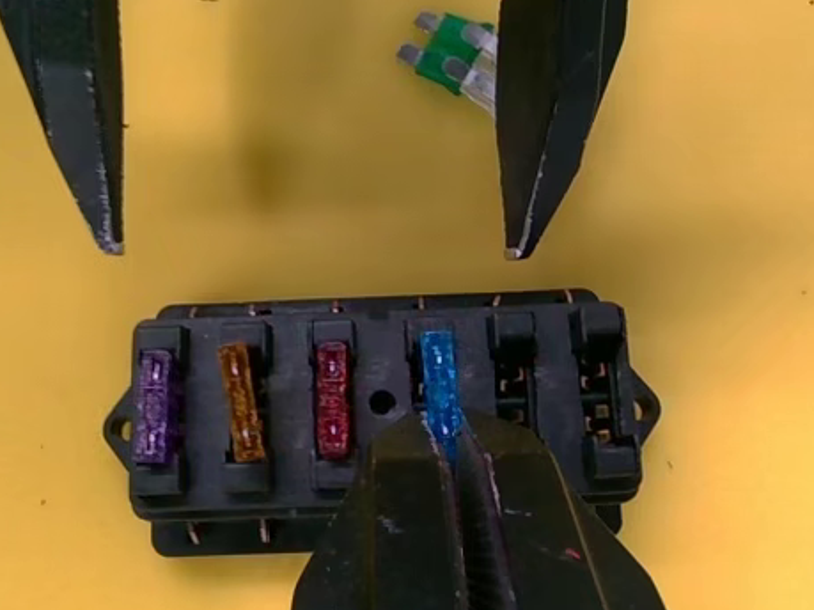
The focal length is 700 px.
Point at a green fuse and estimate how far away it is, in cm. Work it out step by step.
Pixel: (458, 57)
Edges: (444, 86), (477, 23)
Size in pixels = √((477 - 444)² + (86 - 23)²) = 71 px
Physical size ≈ 1.7 cm
Distance from the camera = focal length · physical size / size in pixels = 700 · 1.7 / 71 = 16.8 cm
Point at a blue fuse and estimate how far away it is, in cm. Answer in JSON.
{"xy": [438, 346], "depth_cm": 11.2}
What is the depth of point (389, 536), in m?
0.07
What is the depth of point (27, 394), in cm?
14.5
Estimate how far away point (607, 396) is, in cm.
12.2
